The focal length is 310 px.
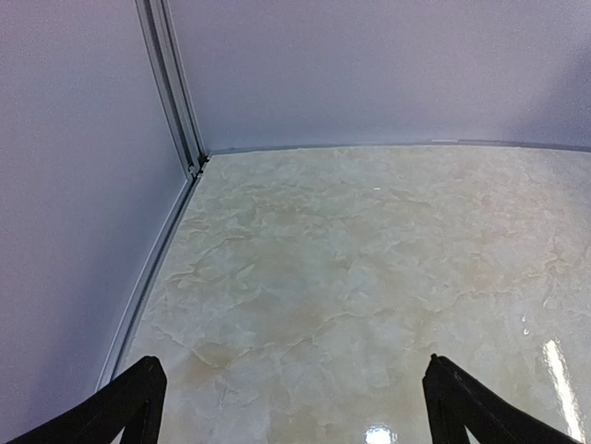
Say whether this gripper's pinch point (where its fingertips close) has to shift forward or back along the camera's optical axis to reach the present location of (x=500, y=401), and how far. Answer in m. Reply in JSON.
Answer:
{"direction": "back", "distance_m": 0.032}

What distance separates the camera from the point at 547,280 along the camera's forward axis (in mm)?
213

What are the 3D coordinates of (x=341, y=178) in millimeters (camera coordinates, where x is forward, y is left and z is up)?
(353, -55, 44)

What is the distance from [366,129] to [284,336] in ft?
1.052

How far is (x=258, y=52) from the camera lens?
1.201ft

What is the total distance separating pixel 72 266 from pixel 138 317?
0.236ft

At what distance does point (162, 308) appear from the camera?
0.798 ft

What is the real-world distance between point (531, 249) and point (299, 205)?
241 millimetres

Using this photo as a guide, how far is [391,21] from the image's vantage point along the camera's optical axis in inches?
12.84

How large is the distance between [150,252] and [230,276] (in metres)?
0.127

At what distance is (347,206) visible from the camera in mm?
316

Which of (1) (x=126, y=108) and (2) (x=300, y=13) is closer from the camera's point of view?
(1) (x=126, y=108)

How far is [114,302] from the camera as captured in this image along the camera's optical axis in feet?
0.860

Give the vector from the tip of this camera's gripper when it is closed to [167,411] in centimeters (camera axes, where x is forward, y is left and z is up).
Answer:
(8.4, 8.6, -8.0)

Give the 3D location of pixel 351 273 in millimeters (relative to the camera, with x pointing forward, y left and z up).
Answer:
(253, -48, -46)

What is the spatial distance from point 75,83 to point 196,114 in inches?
8.80

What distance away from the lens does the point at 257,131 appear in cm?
44.7

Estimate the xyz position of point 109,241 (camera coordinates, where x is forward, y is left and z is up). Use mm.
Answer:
(268, 177, -23)

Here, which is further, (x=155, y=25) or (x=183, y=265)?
(x=155, y=25)

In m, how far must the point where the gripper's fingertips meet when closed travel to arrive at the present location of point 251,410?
0.114

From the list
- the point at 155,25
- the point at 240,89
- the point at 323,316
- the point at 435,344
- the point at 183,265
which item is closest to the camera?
the point at 435,344

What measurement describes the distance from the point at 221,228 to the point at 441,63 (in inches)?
13.75

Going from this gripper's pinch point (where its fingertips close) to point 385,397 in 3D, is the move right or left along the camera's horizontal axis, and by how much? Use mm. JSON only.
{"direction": "right", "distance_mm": 59}

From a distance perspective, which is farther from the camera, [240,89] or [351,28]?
[240,89]

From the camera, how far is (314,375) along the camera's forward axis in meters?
0.192

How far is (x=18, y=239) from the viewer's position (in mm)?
162

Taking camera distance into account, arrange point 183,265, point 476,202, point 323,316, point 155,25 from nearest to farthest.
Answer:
point 323,316
point 183,265
point 476,202
point 155,25
